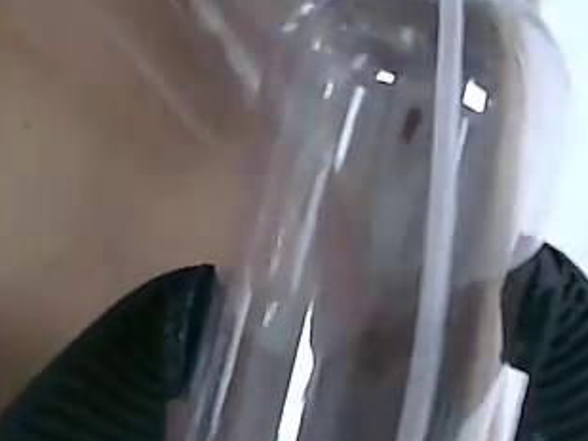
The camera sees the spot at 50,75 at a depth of 18 cm.
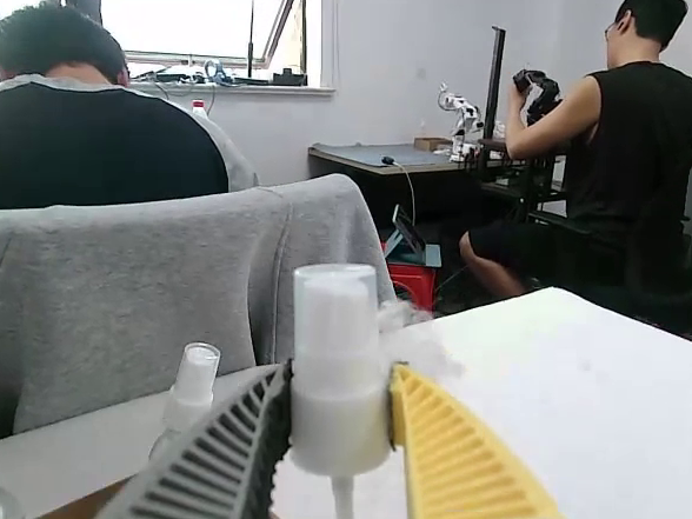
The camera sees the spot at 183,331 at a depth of 46 cm.
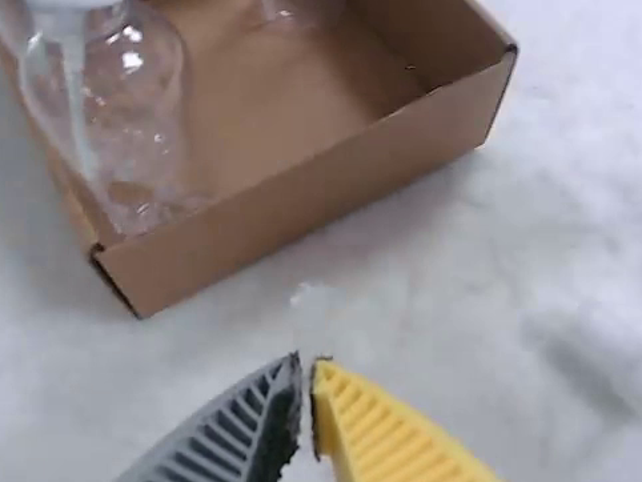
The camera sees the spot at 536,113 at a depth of 25 cm.
